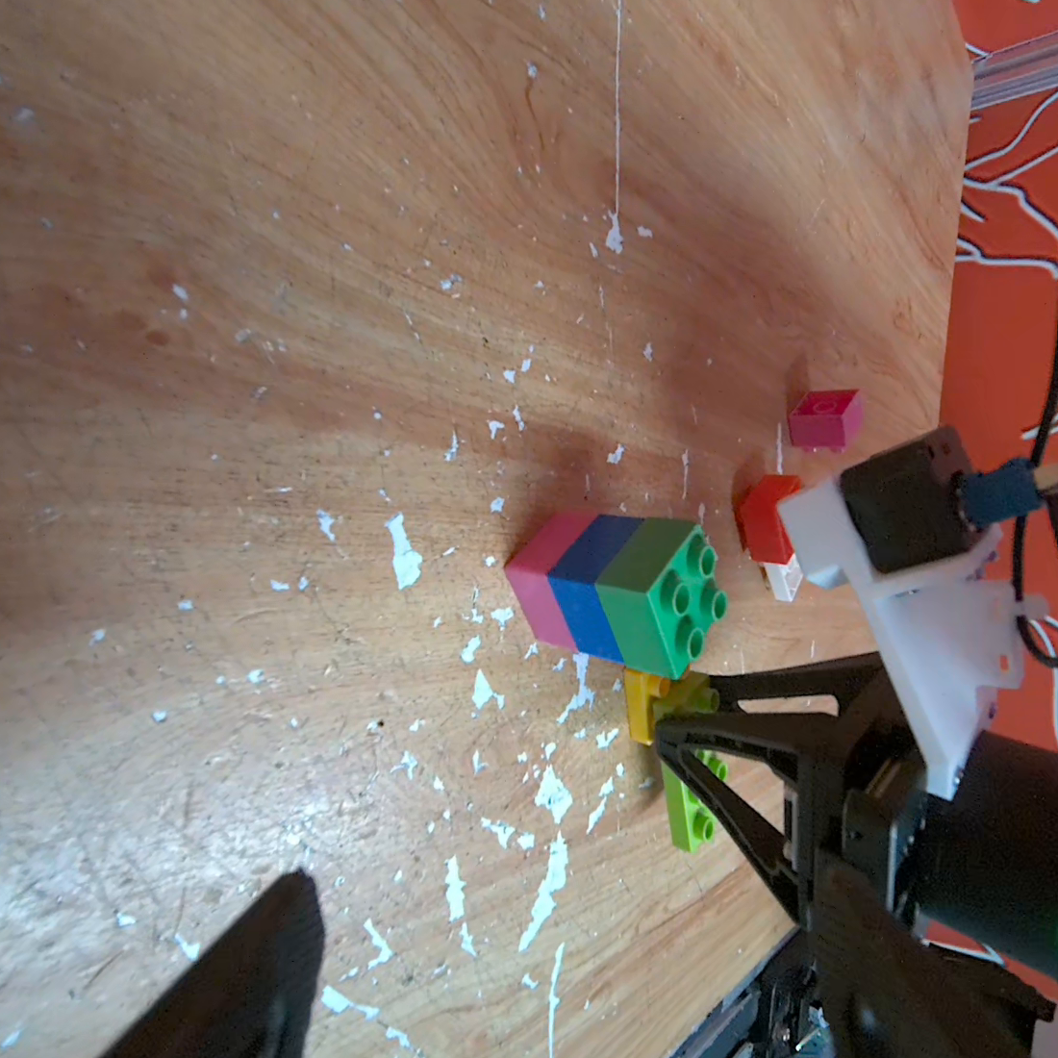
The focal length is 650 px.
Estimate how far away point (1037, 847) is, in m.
0.185
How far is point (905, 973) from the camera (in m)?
0.072
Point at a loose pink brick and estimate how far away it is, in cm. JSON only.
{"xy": [825, 419], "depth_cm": 36.0}
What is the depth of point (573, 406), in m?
0.232
